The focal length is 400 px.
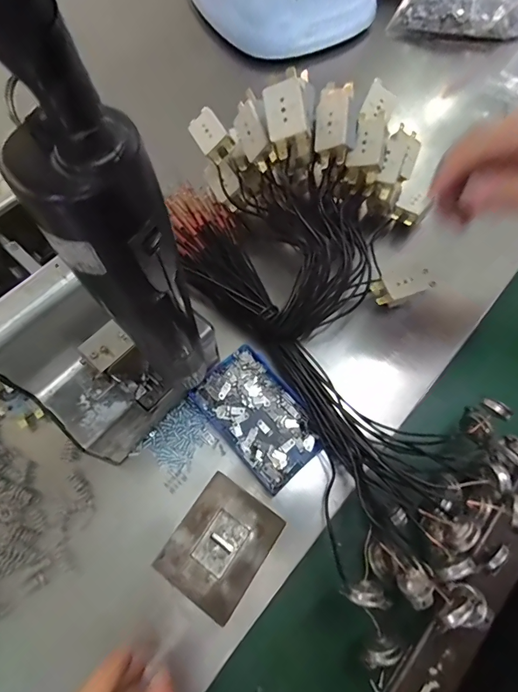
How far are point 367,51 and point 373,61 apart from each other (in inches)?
0.63

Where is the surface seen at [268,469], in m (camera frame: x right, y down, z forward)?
(0.007, 0.101, 0.326)

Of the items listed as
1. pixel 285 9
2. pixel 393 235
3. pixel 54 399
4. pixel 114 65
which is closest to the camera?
pixel 54 399

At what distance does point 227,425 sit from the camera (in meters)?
0.342

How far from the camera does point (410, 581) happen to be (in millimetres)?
291

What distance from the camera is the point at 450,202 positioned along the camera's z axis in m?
0.285

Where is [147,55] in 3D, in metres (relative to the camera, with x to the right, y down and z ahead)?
(-0.143, -0.373, 0.509)

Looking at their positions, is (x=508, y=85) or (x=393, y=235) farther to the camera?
(x=508, y=85)

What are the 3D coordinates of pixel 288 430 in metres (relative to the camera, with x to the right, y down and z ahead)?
(0.025, 0.072, 0.340)

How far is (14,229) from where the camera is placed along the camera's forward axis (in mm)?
527

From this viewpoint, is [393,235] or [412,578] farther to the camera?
[393,235]

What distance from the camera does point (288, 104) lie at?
0.279 meters

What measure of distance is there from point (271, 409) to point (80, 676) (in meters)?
0.240

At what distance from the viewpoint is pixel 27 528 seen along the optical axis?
12.14 inches

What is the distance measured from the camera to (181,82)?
1.778 ft

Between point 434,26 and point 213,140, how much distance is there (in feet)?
1.540

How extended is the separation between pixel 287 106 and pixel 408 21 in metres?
0.479

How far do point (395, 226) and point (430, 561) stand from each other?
31.3cm

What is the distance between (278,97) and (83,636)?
16.66 inches

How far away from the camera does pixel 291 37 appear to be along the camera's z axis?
55.2 cm

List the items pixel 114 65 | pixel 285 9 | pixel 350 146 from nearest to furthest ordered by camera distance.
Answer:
pixel 350 146 → pixel 114 65 → pixel 285 9

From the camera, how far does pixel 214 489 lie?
0.304 meters
